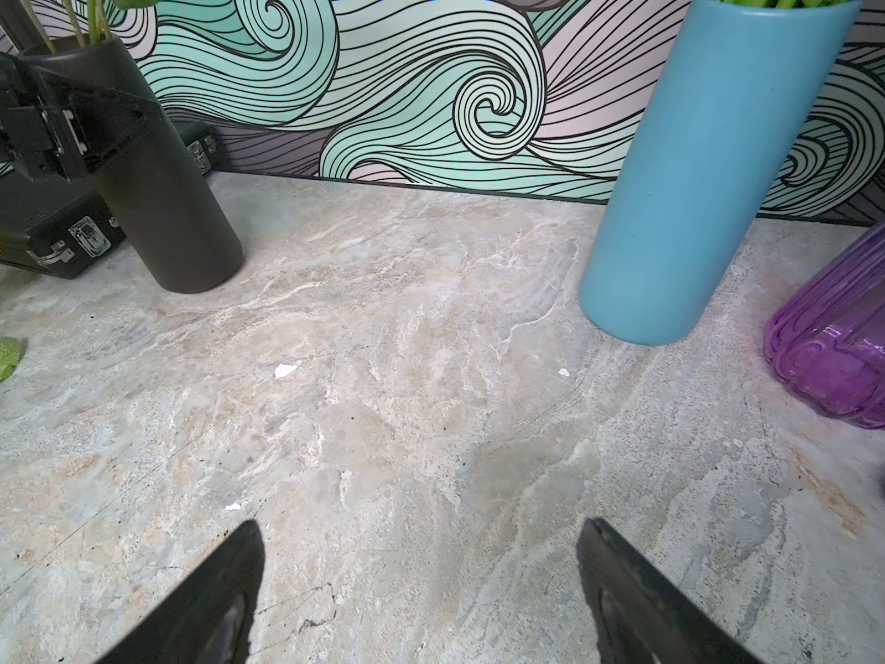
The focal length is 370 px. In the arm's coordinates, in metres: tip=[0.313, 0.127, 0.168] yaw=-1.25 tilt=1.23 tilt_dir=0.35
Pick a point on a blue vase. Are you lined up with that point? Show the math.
Blue vase: pixel (707, 172)
Going straight down, the gripper lands at: (436, 638)
Error right in the picture ~ 0.178 m
Error up in the picture ~ 0.199 m
Picture right, in the arm's axes = (cos(yaw), sin(yaw)) = (cos(-1.25), sin(-1.25)) = (0.315, -0.949)
Picture up, in the arm's axes = (-sin(yaw), cos(yaw)) = (0.949, 0.315)
Move = error right * picture right + error up * picture up = 0.178 * (0.315, -0.949) + 0.199 * (0.949, 0.315) = (0.245, -0.106) m
Goal = tip + move = (0.313, 0.127) + (0.245, -0.106) = (0.558, 0.021) m
Length of the move = sqrt(0.245**2 + (-0.106)**2) = 0.267 m
Lined up (within 0.02 m)? 0.267 >= 0.02, so no
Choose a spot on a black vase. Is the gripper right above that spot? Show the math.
Black vase: pixel (173, 231)
Going straight down, the gripper lands at: (436, 638)
Error right in the picture ~ -0.250 m
Error up in the picture ~ 0.288 m
Picture right, in the arm's axes = (cos(yaw), sin(yaw)) = (cos(-1.25), sin(-1.25)) = (0.315, -0.949)
Picture up, in the arm's axes = (-sin(yaw), cos(yaw)) = (0.949, 0.315)
Move = error right * picture right + error up * picture up = -0.250 * (0.315, -0.949) + 0.288 * (0.949, 0.315) = (0.195, 0.328) m
Goal = tip + move = (0.313, 0.127) + (0.195, 0.328) = (0.508, 0.455) m
Length of the move = sqrt(0.195**2 + 0.328**2) = 0.382 m
Lined up (within 0.02 m)? 0.382 >= 0.02, so no
